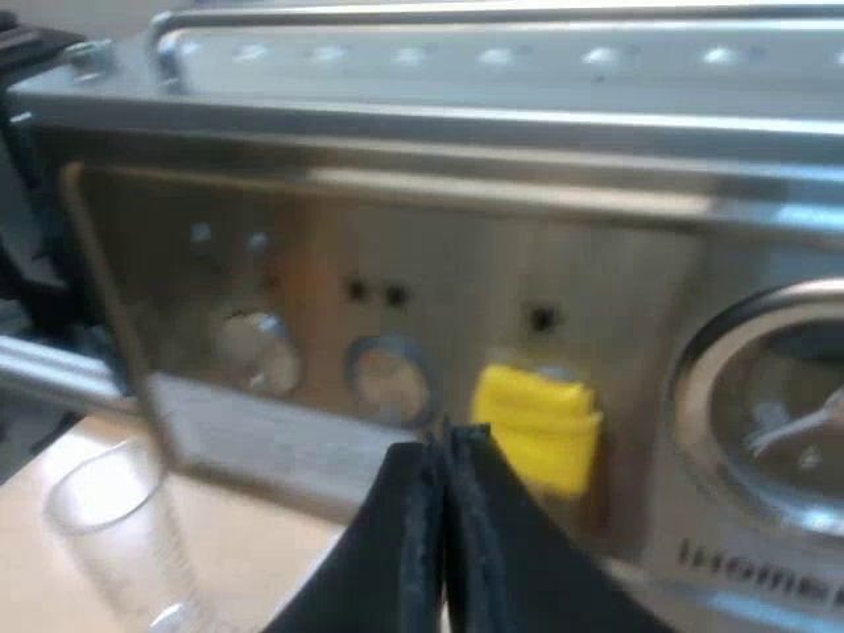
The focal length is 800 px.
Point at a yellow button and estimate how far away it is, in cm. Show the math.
Pixel: (534, 425)
Endpoints: (471, 417), (597, 448)
Size in pixels = sqrt((597 - 471)^2 + (448 - 417)^2) = 130 px
Real size: about 2.1 cm
Distance = focal length * real size / size in pixels = 800 * 2.1 / 130 = 12.9 cm
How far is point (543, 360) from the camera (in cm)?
12.8
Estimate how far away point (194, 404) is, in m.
0.174
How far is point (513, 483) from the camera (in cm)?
9.8
